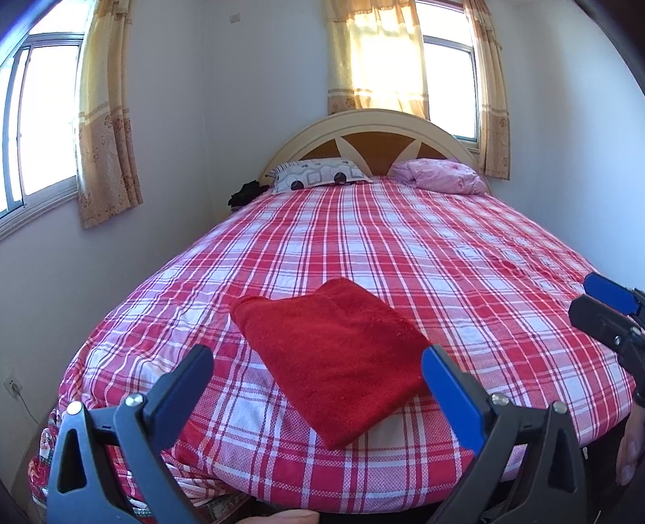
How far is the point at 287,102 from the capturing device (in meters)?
1.717

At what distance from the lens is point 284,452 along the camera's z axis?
0.216 metres

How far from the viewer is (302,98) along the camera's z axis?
66.65 inches

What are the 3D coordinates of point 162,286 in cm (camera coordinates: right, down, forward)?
(-39.6, 5.6, 52.8)

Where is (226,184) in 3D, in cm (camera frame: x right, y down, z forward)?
(-85.1, -69.7, 204.6)

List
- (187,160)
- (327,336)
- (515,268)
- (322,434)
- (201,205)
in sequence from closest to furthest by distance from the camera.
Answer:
(322,434)
(327,336)
(515,268)
(187,160)
(201,205)

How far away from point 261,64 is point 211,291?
6.727 ft

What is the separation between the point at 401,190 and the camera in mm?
1340

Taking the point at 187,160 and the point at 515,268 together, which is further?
the point at 187,160

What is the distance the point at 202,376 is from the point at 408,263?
56.1 centimetres

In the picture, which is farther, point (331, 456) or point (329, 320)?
point (329, 320)

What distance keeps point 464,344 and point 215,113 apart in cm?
234.2

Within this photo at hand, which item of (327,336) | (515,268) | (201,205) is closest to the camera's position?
(327,336)

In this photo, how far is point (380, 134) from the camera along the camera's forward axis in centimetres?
169.7

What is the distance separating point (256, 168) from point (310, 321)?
1.917 m

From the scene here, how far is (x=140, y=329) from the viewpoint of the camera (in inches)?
14.84

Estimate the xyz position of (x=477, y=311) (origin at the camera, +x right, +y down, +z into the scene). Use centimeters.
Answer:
(30.3, 9.2, 41.4)

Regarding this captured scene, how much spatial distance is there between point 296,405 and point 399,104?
2054 mm

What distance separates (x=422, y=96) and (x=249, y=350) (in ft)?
6.792

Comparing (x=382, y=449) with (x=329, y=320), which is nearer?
(x=382, y=449)

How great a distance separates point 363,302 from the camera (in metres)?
0.367

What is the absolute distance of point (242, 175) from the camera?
200.1 centimetres

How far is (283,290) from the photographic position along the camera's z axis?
510 millimetres
